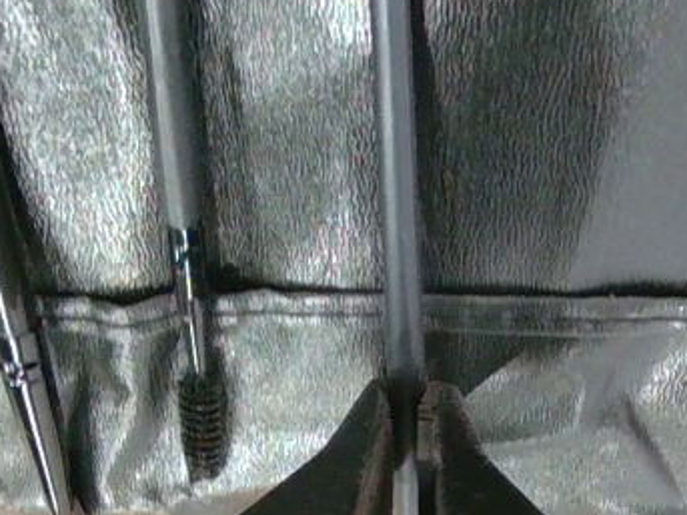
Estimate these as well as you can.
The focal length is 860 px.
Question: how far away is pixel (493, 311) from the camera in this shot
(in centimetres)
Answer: 14.7 cm

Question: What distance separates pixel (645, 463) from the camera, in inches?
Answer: 6.7 in

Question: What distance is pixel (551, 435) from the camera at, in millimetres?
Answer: 168 mm

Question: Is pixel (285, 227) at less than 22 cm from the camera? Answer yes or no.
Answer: yes

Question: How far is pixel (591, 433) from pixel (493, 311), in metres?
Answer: 0.040 m

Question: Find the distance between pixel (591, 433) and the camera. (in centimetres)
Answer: 16.7 cm

